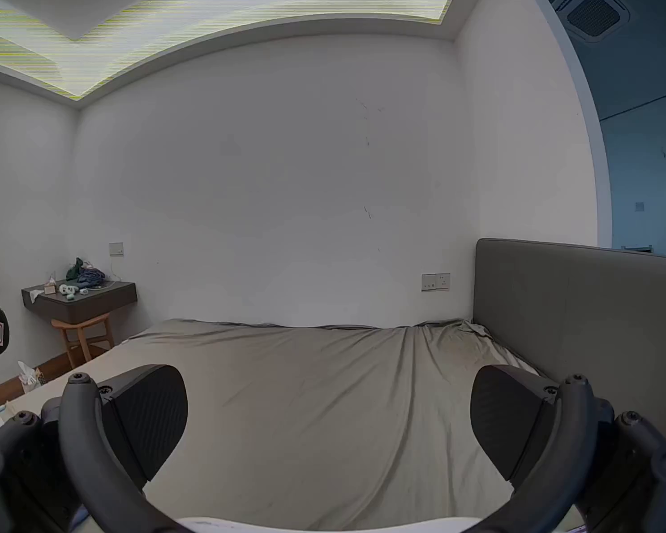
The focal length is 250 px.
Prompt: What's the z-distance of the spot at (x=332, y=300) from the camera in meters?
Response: 1.43

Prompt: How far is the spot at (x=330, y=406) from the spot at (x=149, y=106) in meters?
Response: 2.14

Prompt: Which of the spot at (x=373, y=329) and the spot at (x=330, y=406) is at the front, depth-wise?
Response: spot at (x=330, y=406)

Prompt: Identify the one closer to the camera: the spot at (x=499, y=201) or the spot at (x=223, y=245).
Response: spot at (x=499, y=201)

